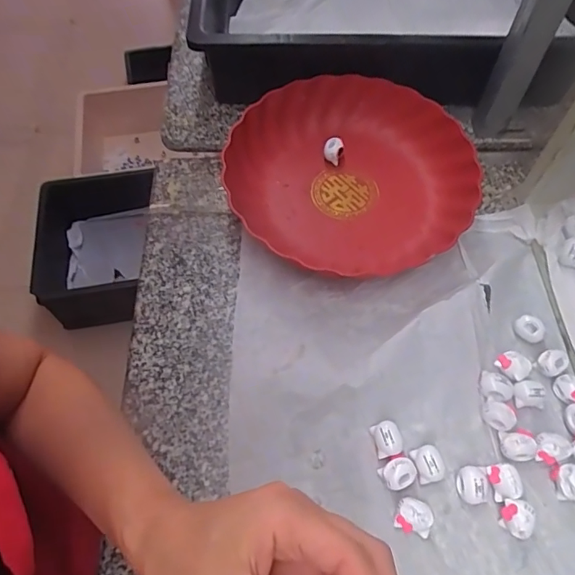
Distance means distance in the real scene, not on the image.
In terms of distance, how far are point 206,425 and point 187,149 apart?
12.75 inches

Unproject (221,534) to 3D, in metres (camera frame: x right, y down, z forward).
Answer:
(-0.029, 0.108, 0.208)

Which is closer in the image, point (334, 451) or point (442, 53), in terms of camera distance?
point (334, 451)

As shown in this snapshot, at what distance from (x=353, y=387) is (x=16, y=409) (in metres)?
0.250

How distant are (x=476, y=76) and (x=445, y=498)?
443mm

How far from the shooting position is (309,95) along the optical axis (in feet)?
1.737

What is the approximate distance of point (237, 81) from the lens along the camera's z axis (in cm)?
56.7

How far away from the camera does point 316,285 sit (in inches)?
17.57

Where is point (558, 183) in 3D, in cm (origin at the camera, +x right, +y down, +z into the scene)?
(25.6, -9.8, 44.8)

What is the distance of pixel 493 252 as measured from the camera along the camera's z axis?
0.446 meters

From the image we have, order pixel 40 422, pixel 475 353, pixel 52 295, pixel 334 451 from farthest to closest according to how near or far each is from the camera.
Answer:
pixel 52 295 → pixel 475 353 → pixel 334 451 → pixel 40 422

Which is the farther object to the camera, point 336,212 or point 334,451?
point 336,212

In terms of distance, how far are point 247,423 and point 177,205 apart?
0.247 meters

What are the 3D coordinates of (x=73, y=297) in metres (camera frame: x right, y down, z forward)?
(-0.520, 0.025, 1.147)

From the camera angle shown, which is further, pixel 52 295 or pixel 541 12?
pixel 52 295

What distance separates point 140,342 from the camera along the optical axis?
1.381ft

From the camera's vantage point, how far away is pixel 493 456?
1.228 feet

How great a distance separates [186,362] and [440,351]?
0.219 m

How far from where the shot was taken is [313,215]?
0.493 metres

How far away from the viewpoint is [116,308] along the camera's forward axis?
118.1 centimetres

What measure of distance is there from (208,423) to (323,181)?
27.8 cm

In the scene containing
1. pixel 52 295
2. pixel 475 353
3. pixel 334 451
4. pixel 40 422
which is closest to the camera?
pixel 40 422

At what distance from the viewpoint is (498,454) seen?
37.4cm
